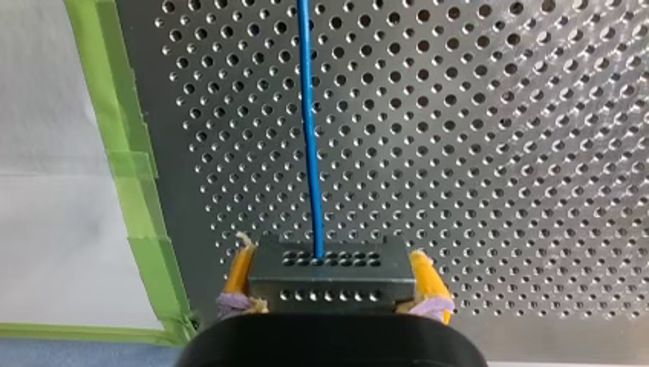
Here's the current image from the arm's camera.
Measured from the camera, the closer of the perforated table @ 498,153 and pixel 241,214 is the perforated table @ 498,153.
